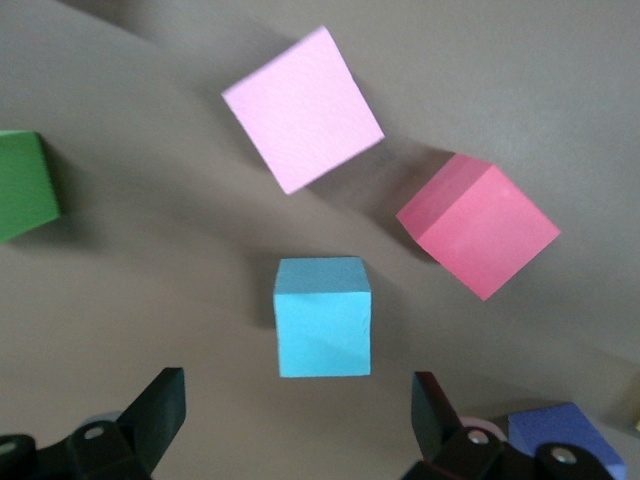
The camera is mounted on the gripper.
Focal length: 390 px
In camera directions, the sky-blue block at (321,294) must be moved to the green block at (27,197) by 19 cm left, 6 cm up and 2 cm forward.
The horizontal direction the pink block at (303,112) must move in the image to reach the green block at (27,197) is left.
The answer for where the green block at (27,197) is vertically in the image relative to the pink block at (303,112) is down.
